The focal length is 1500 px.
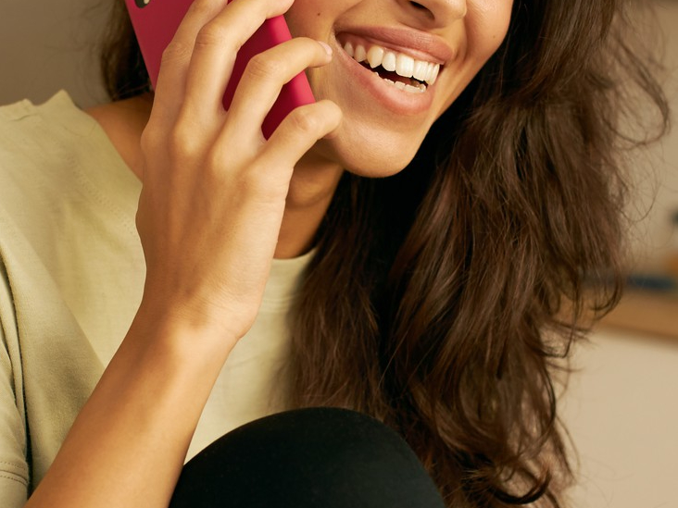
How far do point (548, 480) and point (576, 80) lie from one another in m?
0.32

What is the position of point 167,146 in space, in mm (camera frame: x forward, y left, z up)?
(886, 101, 63)

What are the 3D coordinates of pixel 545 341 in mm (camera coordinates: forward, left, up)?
(1263, -172, -74)

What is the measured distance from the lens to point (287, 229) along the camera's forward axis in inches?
46.3

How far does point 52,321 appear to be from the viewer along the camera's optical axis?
97cm

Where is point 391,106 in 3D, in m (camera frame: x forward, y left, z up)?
(1.06, -0.04, 0.10)

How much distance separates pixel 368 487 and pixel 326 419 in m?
0.06

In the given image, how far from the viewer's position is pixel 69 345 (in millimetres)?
985

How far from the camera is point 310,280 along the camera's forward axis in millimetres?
1191

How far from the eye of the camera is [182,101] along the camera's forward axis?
893mm

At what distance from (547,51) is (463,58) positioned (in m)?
0.11

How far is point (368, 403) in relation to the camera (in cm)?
118

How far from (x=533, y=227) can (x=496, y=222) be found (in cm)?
3

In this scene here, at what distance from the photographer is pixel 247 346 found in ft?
3.82

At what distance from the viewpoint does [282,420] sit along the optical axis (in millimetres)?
859

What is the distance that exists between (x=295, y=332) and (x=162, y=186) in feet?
1.06

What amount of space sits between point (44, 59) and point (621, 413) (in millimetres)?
1502

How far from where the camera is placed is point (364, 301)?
3.91 ft
